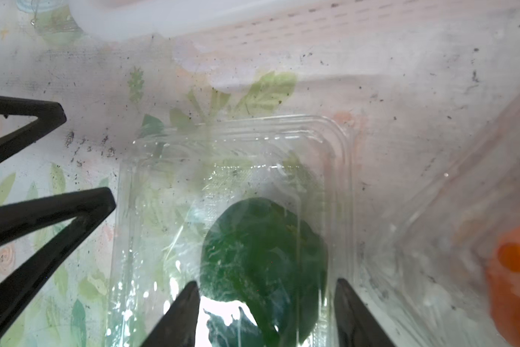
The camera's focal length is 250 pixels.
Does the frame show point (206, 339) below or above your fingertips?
below
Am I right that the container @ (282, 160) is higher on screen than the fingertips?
yes
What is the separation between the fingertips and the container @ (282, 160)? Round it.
roughly 4 in
